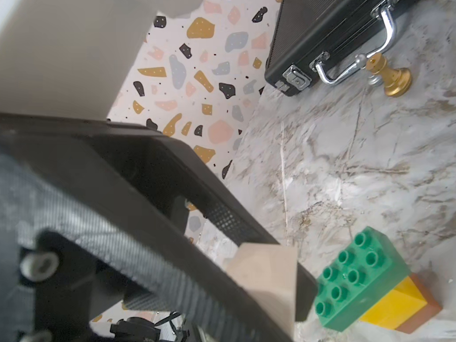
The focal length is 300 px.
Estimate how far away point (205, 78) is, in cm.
67.6
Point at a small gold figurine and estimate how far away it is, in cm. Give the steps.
Location: (397, 76)
Opposite edges: (375, 54), (405, 92)
Apparent span = √((405 - 375)² + (92 - 54)²) = 48 px
Real span ≈ 4.8 cm
Distance = focal length · real span / apparent span = 300 · 4.8 / 48 = 30.0 cm
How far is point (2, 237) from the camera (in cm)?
6.3
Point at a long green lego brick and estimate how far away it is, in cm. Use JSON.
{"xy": [368, 270], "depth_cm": 18.3}
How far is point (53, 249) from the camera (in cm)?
7.0
